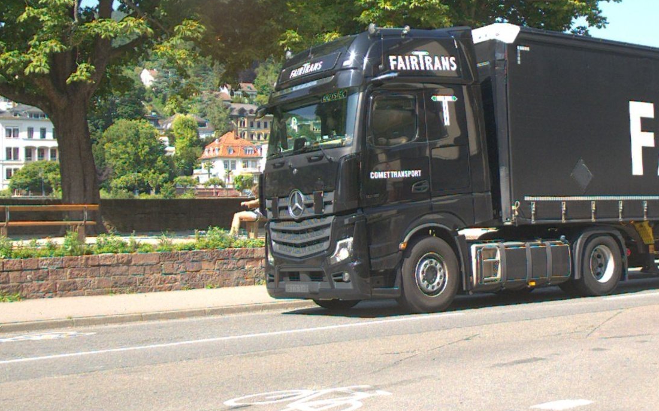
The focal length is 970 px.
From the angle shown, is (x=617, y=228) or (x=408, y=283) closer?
(x=408, y=283)

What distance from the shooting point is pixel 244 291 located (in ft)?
56.9

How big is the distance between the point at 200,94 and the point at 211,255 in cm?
511

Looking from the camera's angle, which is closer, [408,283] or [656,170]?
[408,283]

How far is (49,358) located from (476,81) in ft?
23.4

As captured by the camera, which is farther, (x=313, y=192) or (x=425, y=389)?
(x=313, y=192)

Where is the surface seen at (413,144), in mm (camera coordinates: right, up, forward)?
(1182, 824, 13575)

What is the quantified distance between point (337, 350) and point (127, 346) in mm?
2483

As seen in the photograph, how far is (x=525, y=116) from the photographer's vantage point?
1459cm

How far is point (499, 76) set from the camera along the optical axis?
14656 mm

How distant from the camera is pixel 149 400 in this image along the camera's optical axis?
7710mm

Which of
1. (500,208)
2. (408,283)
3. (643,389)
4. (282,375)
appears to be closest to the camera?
(643,389)

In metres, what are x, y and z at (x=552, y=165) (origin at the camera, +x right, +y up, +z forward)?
(3.41, 0.58, 14.66)

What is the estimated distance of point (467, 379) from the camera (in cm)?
825

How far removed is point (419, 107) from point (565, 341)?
189 inches

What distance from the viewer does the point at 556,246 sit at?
14.9 metres

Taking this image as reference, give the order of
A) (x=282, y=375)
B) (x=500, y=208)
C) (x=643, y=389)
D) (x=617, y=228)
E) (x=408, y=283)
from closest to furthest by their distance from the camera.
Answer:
(x=643, y=389)
(x=282, y=375)
(x=408, y=283)
(x=500, y=208)
(x=617, y=228)

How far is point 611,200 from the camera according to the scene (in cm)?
1573

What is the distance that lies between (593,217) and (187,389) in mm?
9171

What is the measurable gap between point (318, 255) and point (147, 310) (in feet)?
9.22

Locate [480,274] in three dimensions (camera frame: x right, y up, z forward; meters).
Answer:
(2.17, -0.95, 13.85)

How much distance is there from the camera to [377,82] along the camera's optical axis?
1313 cm

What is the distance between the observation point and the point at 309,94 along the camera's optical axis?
46.4ft
